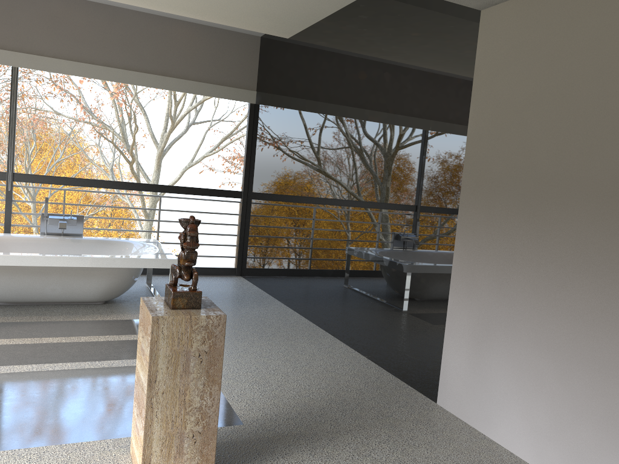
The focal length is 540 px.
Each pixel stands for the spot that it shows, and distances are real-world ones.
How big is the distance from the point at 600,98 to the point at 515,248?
808mm

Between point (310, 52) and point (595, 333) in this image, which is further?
point (310, 52)

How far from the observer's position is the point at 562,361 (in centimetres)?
244

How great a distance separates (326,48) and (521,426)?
11.6 feet

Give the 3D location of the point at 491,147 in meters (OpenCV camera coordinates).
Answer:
(0.99, -0.43, 2.92)

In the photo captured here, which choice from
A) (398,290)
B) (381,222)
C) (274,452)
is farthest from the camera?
(381,222)

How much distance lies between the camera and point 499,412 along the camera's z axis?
2.77 metres

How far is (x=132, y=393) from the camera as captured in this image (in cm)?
298

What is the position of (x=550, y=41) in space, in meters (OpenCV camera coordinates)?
(1.17, -0.89, 2.59)

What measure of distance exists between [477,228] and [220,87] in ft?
14.3

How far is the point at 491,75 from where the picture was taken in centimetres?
295

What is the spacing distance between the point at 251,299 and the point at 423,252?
261 centimetres

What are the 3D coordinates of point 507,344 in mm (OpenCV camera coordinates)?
(1014, 605, 2745)

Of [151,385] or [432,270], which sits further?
[432,270]

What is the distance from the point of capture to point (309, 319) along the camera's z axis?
4923 millimetres

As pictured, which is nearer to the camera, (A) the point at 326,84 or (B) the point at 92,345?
(B) the point at 92,345

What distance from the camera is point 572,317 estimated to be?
2406mm

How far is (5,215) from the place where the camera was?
224 inches

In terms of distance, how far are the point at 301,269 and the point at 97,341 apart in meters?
1.99

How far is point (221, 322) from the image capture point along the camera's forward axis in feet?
6.95

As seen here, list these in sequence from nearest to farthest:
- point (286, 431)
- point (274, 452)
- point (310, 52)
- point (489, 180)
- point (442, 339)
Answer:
point (274, 452), point (286, 431), point (489, 180), point (442, 339), point (310, 52)

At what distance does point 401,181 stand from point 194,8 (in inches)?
110

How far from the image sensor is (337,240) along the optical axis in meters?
4.50
